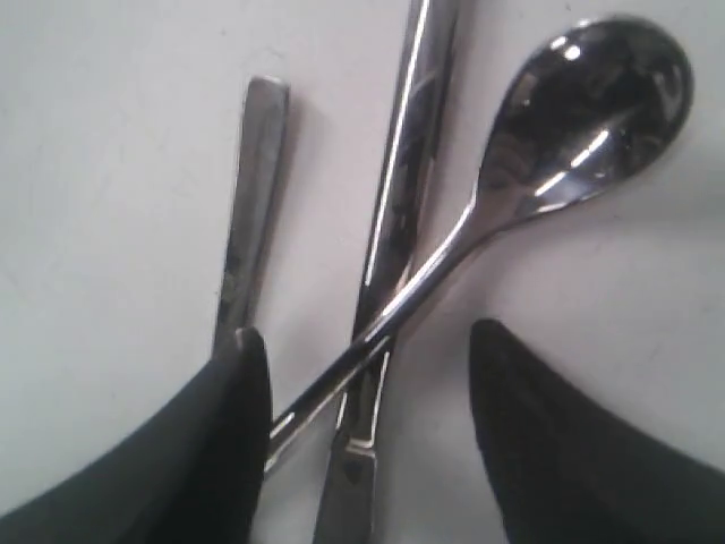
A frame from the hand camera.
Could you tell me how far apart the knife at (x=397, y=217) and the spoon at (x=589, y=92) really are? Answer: Roughly 4.6 cm.
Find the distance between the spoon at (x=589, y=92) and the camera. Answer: Roughly 11.1 cm.
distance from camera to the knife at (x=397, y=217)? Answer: Roughly 12.5 cm.
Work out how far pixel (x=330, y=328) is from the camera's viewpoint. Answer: Roughly 13.5 cm.
